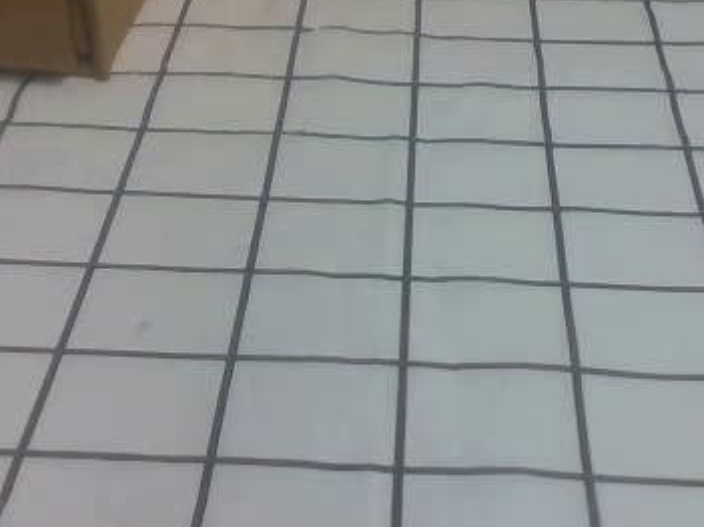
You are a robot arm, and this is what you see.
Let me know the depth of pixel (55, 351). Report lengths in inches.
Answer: 13.4 inches
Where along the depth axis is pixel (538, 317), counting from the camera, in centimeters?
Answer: 35.0 centimeters
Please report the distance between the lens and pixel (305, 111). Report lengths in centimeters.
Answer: 44.6 centimeters
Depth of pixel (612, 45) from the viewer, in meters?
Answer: 0.487 meters
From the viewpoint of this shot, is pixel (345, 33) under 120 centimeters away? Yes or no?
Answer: Yes
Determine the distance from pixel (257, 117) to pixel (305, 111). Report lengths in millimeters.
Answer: 18 millimeters
